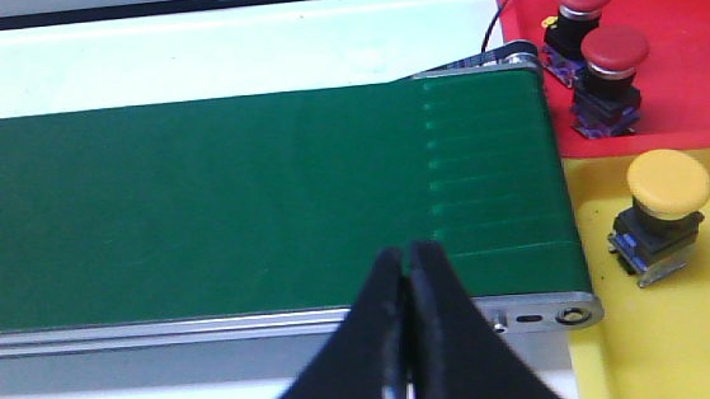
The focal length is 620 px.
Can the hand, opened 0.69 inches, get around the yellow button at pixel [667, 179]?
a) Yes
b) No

b

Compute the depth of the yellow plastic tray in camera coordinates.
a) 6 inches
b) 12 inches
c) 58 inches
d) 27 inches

b

